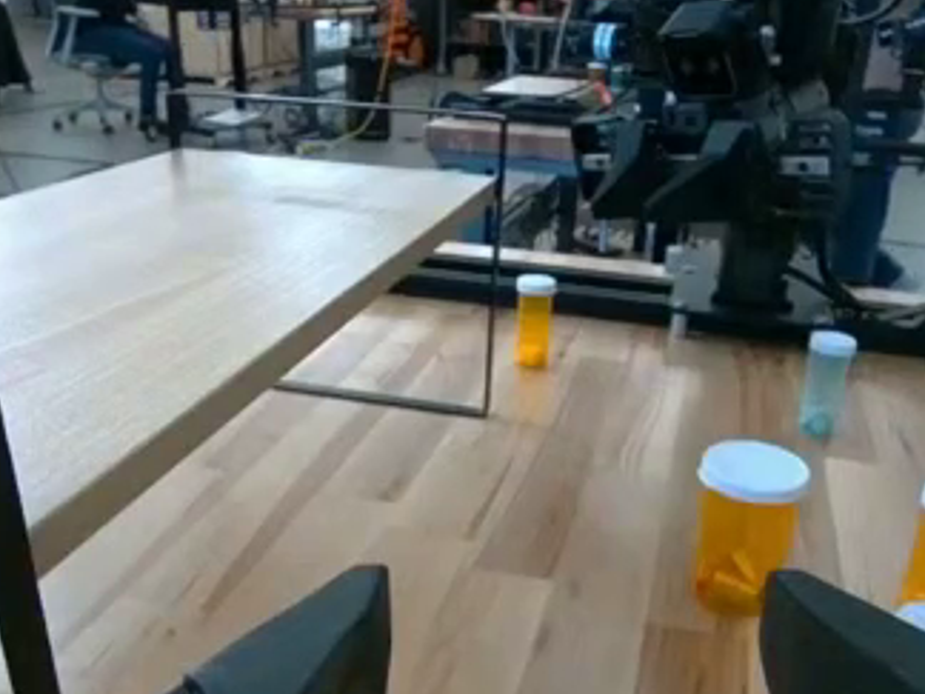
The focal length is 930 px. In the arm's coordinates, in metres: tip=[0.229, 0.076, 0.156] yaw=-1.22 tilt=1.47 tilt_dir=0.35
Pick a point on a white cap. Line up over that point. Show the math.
White cap: at (752, 472)
Spot straight below the gripper: below the picture
Gap right in the picture ≈ 0.095 m
Gap up in the picture ≈ 0.257 m
Picture right, in the arm's axes = (cos(yaw), sin(yaw)) = (cos(-1.22), sin(-1.22)) = (0.344, -0.939)
Picture up, in the arm's axes = (-sin(yaw), cos(yaw)) = (0.939, 0.344)
Move = gap right · picture right + gap up · picture up = 0.095 · (0.344, -0.939) + 0.257 · (0.939, 0.344) = (0.274, -0.001) m
Target = tip + move = (0.229, 0.076) + (0.274, -0.001) = (0.503, 0.075) m
Length of the move = √(0.274² + (-0.001)²) = 0.274 m
Lined up to begin with (within 0.02 m)? 0.274 ≥ 0.02, so no
